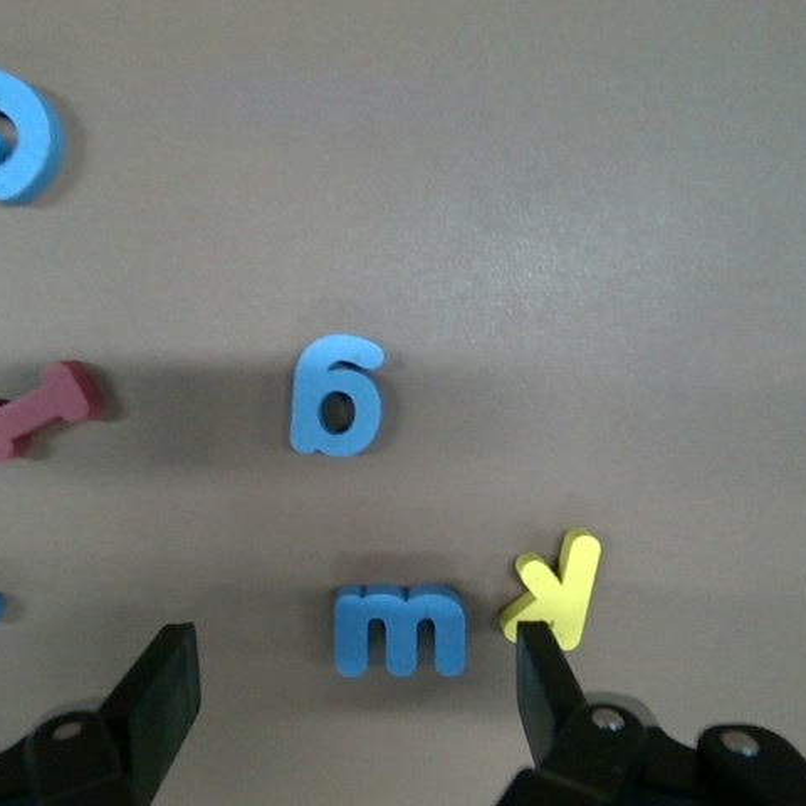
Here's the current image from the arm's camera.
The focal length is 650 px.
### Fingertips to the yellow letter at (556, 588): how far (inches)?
The fingertips are 2.2 in from the yellow letter at (556, 588).

